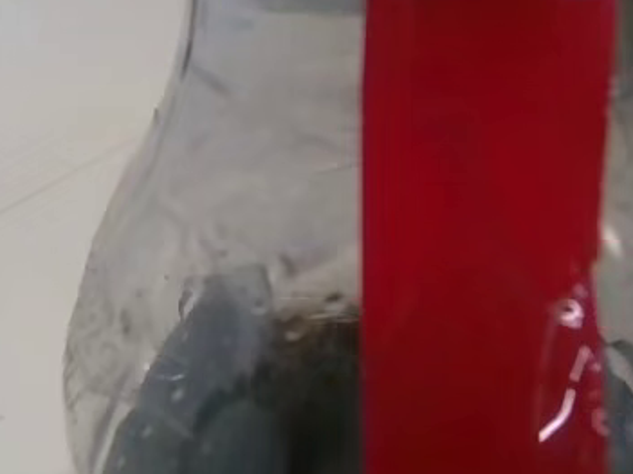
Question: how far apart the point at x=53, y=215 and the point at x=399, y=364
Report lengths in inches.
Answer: about 10.7 in

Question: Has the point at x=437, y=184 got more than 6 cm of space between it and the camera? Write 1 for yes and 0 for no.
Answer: 1

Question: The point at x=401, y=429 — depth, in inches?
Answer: about 2.9 in

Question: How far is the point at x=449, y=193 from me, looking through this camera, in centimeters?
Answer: about 11.0 cm

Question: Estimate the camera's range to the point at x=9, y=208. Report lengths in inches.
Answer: about 12.6 in

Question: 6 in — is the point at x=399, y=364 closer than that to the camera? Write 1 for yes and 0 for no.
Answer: 1

